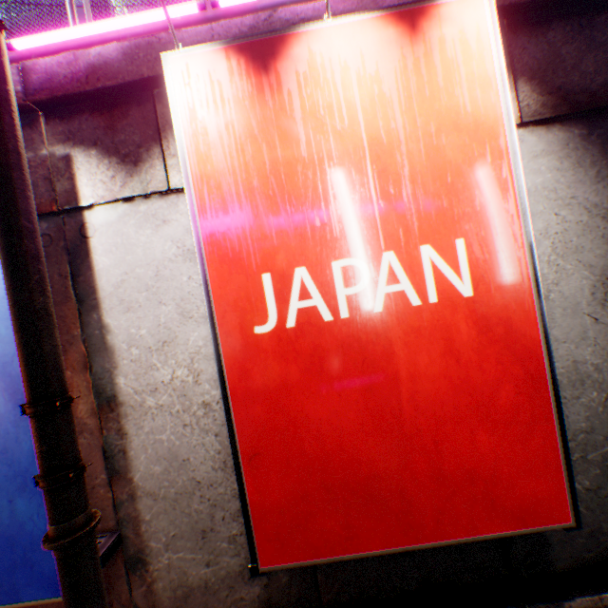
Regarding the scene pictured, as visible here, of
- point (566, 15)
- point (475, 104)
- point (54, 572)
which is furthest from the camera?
point (566, 15)

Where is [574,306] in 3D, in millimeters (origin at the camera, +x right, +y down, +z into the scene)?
(2742, 24, 3084)

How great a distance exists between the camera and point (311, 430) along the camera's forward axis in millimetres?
2508

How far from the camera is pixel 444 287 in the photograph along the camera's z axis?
246cm

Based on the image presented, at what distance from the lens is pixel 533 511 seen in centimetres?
246

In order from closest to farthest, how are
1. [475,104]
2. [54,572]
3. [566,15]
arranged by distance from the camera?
[475,104]
[54,572]
[566,15]

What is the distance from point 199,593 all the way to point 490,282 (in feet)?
14.0

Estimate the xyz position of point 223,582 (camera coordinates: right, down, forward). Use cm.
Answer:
(-86, 297, 324)

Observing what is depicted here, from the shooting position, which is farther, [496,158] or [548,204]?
[548,204]

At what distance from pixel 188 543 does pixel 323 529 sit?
1.71m

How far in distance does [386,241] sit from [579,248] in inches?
87.1

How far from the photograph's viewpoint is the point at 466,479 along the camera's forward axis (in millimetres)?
2475

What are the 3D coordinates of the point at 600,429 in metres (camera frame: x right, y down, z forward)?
(3.02, 1.28, 3.09)

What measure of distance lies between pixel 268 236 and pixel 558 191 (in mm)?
2967

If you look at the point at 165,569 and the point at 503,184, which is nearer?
the point at 503,184

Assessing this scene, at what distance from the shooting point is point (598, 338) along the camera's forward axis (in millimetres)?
3082

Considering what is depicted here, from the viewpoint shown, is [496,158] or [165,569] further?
[165,569]

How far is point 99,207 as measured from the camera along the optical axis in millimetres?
3213

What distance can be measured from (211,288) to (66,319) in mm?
1925

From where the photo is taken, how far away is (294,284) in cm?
249

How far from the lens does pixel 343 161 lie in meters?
2.46

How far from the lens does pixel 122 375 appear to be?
128 inches

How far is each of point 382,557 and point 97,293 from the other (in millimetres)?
4085
